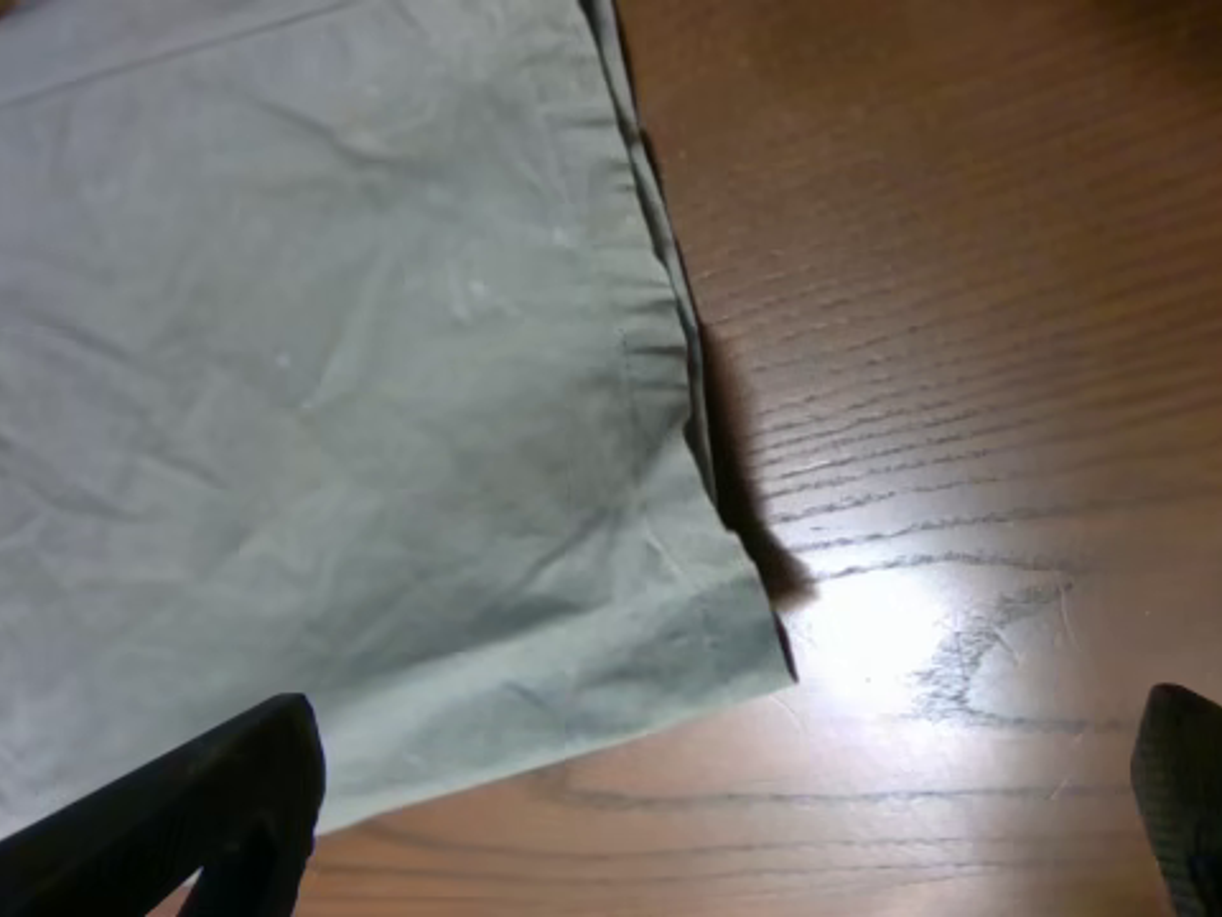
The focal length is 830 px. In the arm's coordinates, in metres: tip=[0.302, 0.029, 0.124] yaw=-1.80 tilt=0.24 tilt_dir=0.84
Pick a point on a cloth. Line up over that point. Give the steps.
Cloth: at (306, 469)
Where the gripper would land: (829, 429)
Gap right in the image ≈ -0.167 m
Gap up in the image ≈ -0.025 m
Image right, in the arm's axes = (cos(yaw), sin(yaw)) = (cos(-1.80), sin(-1.80)) = (-0.227, -0.974)
Image up, in the arm's axes = (-sin(yaw), cos(yaw)) = (0.974, -0.227)
Move = gap right × image right + gap up × image up = -0.167 × (-0.227, -0.974) + (-0.025) × (0.974, -0.227) = (0.014, 0.168) m
Goal = tip + move = (0.302, 0.029) + (0.014, 0.168) = (0.316, 0.197) m
Length of the move = √(0.014² + 0.168²) = 0.169 m
Lined up already (within 0.02 m)? 0.169 ≥ 0.02, so no
